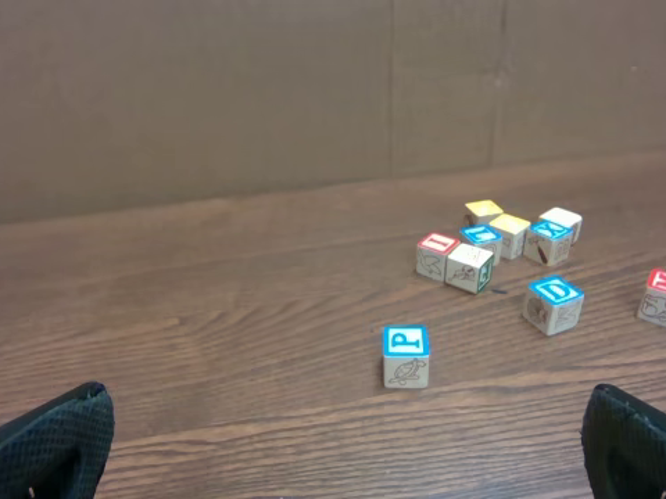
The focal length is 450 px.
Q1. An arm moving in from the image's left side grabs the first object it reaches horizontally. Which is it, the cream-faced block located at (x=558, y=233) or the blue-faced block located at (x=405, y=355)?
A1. the blue-faced block

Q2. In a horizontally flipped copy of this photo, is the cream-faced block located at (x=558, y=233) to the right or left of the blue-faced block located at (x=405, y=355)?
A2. left

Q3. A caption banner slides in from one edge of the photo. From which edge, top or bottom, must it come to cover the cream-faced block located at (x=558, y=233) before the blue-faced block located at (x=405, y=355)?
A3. top

